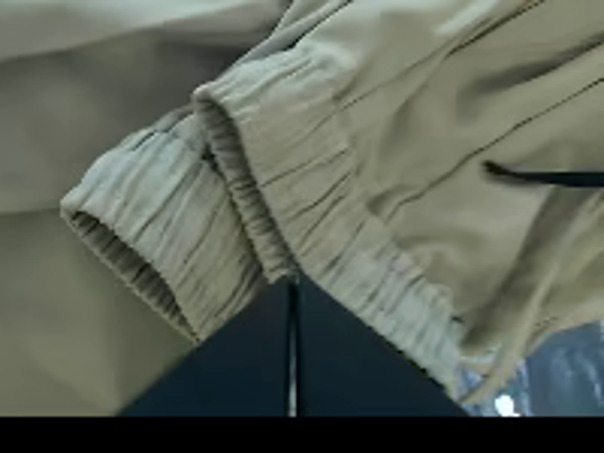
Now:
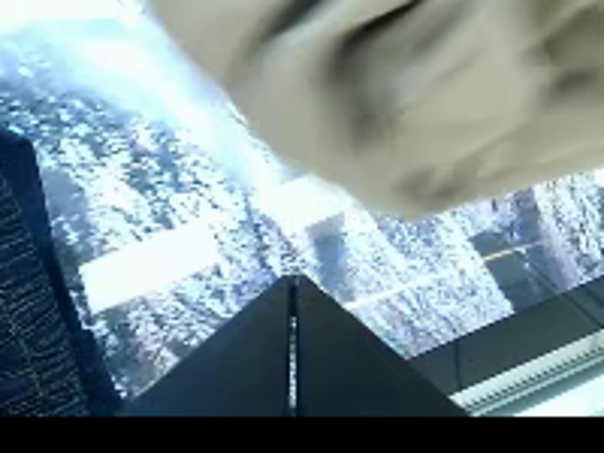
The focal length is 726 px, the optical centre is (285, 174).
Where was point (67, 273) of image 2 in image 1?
out of view
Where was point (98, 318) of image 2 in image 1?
out of view
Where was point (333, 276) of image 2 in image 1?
out of view
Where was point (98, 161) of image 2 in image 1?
out of view
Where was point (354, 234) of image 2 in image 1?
out of view
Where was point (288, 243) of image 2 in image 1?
out of view
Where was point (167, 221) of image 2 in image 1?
out of view
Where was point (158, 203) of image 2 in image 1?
out of view
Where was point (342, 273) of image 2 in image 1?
out of view
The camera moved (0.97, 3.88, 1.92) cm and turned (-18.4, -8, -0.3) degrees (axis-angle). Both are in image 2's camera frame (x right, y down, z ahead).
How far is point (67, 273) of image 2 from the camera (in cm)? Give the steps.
In image 1: out of view, so can't triangulate
Estimated depth ≈ 33.5 cm
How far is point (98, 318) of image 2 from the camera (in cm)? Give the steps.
In image 1: out of view, so can't triangulate
Estimated depth ≈ 34.4 cm
